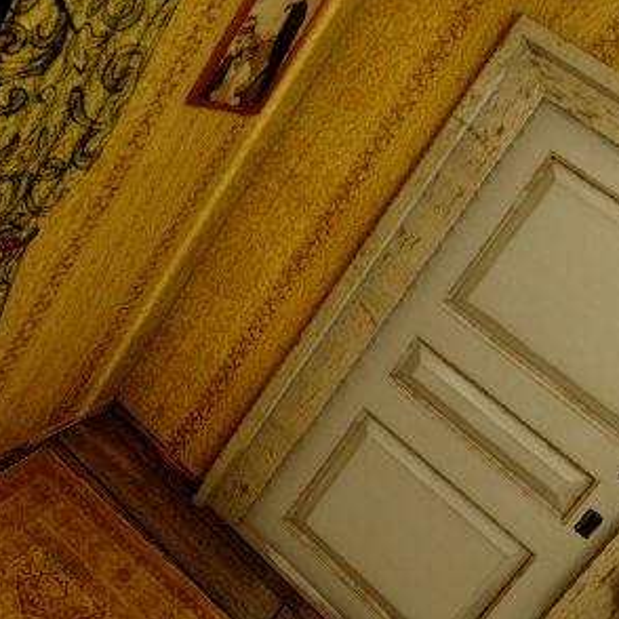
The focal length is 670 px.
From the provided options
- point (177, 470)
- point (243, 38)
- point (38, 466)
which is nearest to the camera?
point (243, 38)

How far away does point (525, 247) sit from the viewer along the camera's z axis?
2.41 metres

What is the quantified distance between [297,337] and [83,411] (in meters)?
0.97

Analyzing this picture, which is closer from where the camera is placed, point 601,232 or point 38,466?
point 601,232

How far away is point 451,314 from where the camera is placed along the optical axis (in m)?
2.57

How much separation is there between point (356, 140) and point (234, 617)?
71.6 inches

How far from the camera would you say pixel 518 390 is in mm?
2529

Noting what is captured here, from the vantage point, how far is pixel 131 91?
1590mm

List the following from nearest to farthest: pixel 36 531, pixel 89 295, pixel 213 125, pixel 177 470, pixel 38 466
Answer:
pixel 213 125 < pixel 89 295 < pixel 36 531 < pixel 38 466 < pixel 177 470

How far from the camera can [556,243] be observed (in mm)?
2364

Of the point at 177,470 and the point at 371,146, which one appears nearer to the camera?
the point at 371,146

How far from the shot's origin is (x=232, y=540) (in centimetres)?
304

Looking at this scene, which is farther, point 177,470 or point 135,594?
point 177,470

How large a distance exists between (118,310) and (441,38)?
1.57 metres

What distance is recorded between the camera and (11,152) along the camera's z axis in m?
1.39

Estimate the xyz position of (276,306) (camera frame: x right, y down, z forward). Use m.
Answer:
(-0.12, -0.03, 2.81)

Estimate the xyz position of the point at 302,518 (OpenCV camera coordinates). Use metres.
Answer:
(-0.01, 0.83, 3.00)

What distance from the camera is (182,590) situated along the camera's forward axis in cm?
270

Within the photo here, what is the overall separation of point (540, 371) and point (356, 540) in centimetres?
102

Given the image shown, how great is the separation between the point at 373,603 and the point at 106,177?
2015 mm

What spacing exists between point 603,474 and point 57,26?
2250 mm

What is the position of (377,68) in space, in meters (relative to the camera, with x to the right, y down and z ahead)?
(0.26, -0.93, 2.44)

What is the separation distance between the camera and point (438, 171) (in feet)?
7.96
